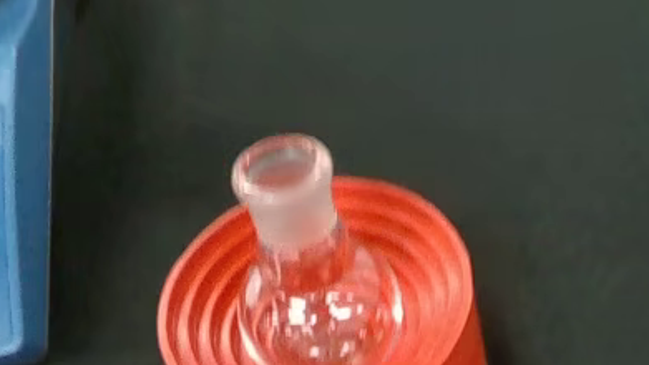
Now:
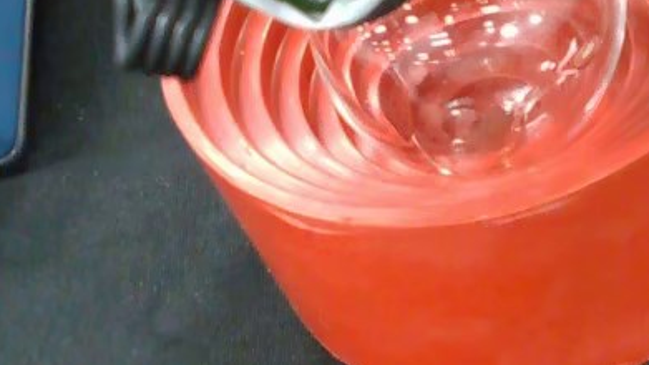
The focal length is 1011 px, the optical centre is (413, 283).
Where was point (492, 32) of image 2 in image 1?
[333, 314]
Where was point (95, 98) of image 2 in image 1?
[89, 316]
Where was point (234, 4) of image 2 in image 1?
[196, 293]
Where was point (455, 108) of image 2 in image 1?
[315, 356]
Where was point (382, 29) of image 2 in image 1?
[277, 316]
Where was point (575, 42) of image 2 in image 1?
[375, 326]
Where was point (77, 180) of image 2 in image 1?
out of view
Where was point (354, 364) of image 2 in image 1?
out of view
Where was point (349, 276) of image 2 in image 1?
out of view
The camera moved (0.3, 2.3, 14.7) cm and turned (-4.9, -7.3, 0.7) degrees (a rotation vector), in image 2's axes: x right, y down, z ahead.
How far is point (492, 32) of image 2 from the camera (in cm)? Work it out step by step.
Match in image 1: (333, 314)
Lens distortion: small
Without the rotation = (333, 314) rotated by (4.9, 7.3, -0.7) degrees = (462, 228)
Shift in y = 228 − 32 = 196 px
Pixels from centre = 228 − 283 = -55 px
Depth = (focal length × move down − pixels from centre × move ahead) / shift = (1011 × 2.3 − (-55) × 14.7) / 196 = (2325.3 − (-808.5)) / 196 = 3133.8 / 196 = 16.0 cm
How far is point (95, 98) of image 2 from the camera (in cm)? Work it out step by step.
Match in image 1: (89, 316)
Lens distortion: small
Without the rotation = (89, 316) rotated by (4.9, 7.3, -0.7) degrees = (226, 233)
Shift in y = 233 − 98 = 135 px
Pixels from centre = 233 − 283 = -50 px
Depth = (focal length × move down − pixels from centre × move ahead) / shift = (1011 × 2.3 − (-50) × 14.7) / 135 = (2325.3 − (-735)) / 135 = 3060.3 / 135 = 22.7 cm
